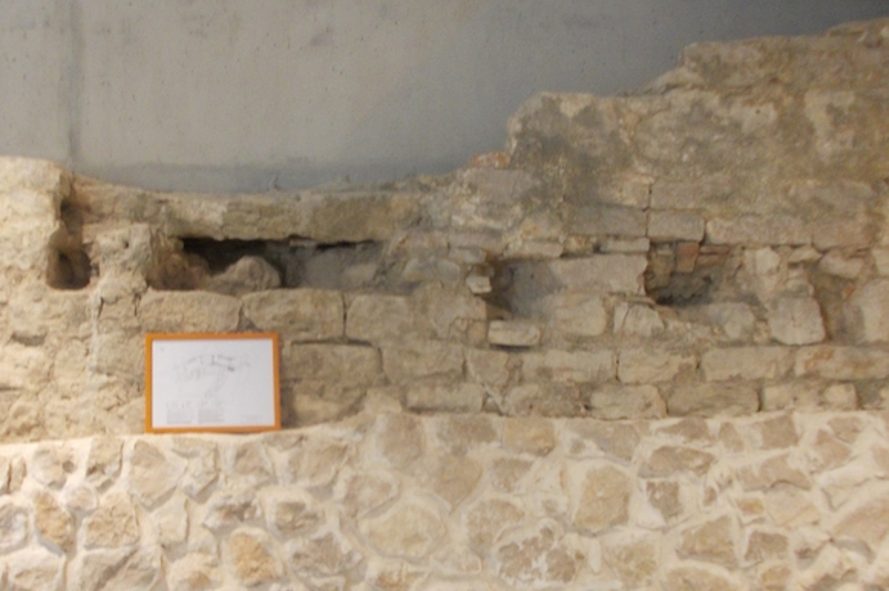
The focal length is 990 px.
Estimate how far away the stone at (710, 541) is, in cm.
365.7
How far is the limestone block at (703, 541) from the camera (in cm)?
365.7
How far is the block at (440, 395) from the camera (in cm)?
364.9
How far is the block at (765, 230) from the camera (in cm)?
353.0
